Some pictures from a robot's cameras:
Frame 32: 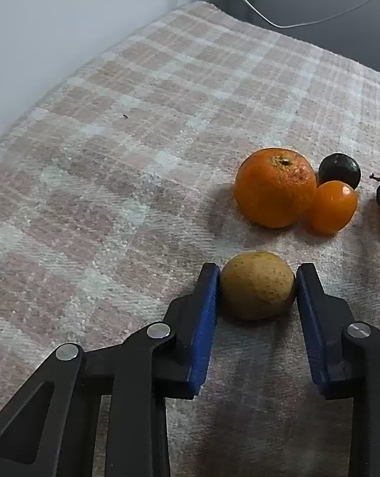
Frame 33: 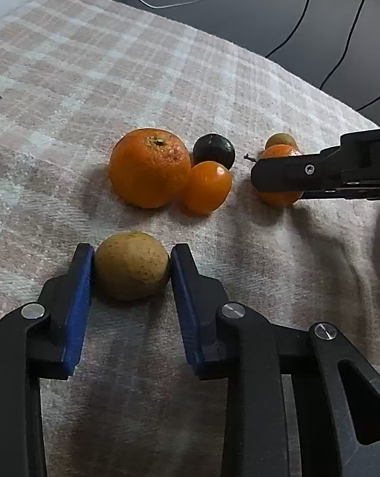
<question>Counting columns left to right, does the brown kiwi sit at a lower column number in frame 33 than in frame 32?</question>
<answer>Yes.</answer>
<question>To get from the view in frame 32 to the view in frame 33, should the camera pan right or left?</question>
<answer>Right.</answer>
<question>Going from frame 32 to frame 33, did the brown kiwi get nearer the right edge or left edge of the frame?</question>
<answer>Left edge.</answer>
